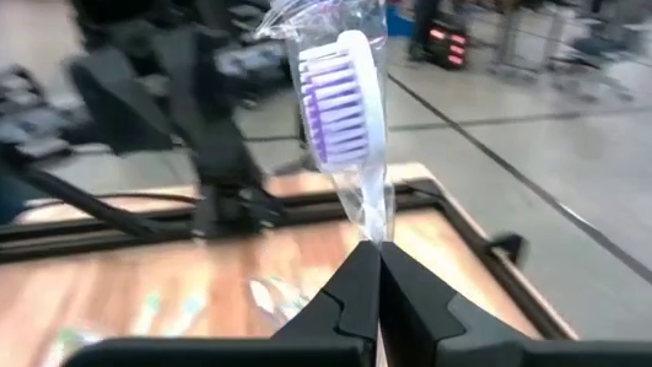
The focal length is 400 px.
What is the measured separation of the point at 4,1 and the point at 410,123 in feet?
16.72

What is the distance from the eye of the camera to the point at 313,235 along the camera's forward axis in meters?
0.66

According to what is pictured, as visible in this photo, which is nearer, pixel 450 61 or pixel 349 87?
pixel 349 87

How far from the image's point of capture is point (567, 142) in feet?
10.04

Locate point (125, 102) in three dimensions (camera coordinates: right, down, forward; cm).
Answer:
(-10.2, -4.1, 20.7)

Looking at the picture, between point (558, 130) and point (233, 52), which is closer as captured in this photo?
point (233, 52)

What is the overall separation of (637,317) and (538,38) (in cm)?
405.1

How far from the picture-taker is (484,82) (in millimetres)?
4404

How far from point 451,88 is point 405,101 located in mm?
675

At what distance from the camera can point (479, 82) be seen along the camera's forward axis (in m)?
4.40

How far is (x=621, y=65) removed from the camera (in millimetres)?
4883

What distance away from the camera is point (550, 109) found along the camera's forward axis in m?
3.69

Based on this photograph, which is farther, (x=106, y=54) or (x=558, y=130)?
(x=558, y=130)

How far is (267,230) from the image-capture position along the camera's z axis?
67.3 centimetres

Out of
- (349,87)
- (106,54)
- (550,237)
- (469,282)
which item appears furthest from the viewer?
(550,237)

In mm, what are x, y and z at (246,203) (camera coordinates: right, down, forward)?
(-127, 32, 642)

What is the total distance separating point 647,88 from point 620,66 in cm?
82.8

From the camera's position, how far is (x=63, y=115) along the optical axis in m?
0.23

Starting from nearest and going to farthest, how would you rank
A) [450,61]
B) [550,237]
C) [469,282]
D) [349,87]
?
[349,87]
[469,282]
[550,237]
[450,61]

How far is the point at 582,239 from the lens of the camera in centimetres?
202.8

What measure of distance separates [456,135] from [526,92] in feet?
5.04

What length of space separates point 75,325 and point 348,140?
541mm

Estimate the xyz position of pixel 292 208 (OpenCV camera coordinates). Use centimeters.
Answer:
(-5.8, 4.4, 70.9)
